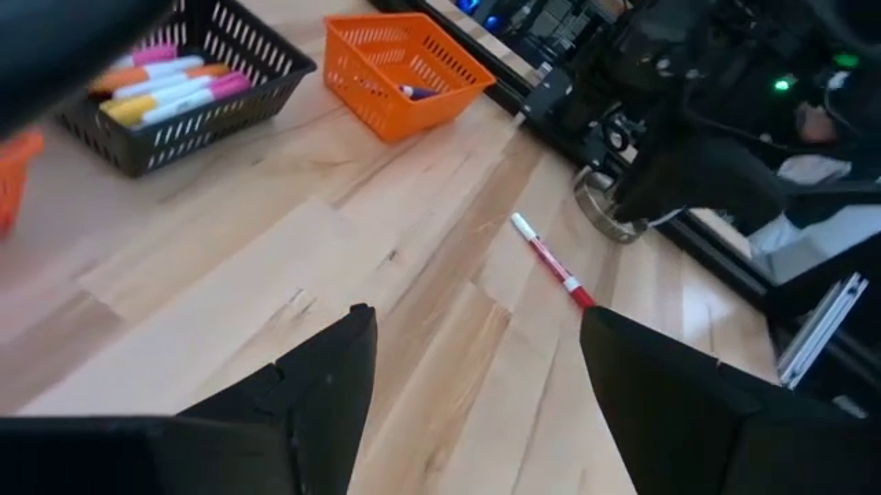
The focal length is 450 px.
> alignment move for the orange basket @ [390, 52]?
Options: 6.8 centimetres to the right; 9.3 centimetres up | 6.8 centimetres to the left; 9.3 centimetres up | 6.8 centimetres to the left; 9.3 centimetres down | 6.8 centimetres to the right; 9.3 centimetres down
6.8 centimetres to the left; 9.3 centimetres up
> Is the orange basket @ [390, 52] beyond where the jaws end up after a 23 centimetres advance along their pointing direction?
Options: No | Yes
Yes
